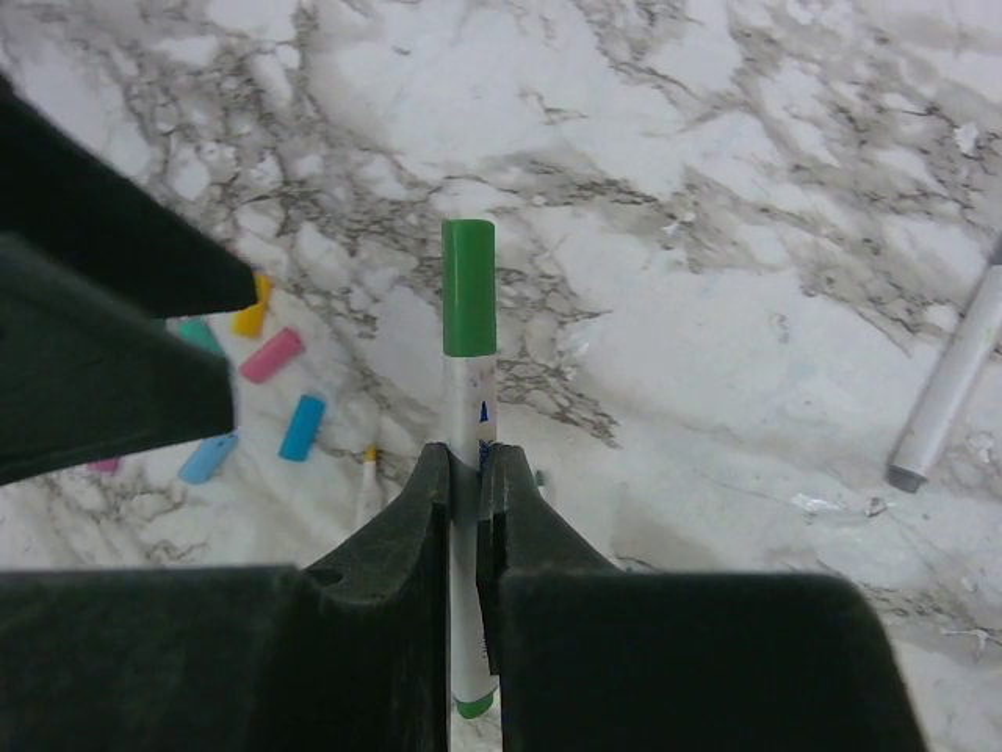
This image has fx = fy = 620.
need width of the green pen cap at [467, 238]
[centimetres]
1.1 cm

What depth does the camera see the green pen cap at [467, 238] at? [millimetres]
136 mm

